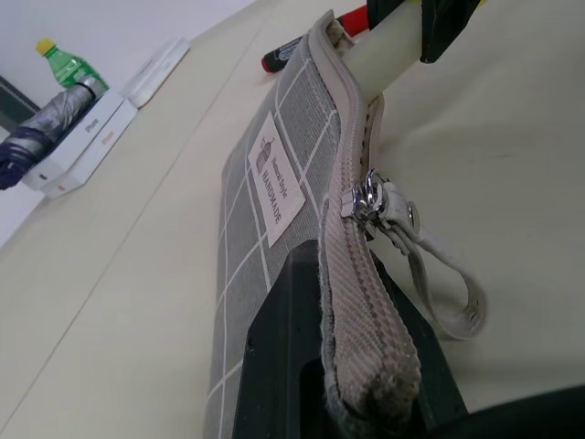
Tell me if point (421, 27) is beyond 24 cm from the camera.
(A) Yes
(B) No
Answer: B
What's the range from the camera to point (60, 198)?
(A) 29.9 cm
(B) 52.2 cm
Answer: B
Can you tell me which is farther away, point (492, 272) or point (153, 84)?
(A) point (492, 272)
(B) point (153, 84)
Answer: B
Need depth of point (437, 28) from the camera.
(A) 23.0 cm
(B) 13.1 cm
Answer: B
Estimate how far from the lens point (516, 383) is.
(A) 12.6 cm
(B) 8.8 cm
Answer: B
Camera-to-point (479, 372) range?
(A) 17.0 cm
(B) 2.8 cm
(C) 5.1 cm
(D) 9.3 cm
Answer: D
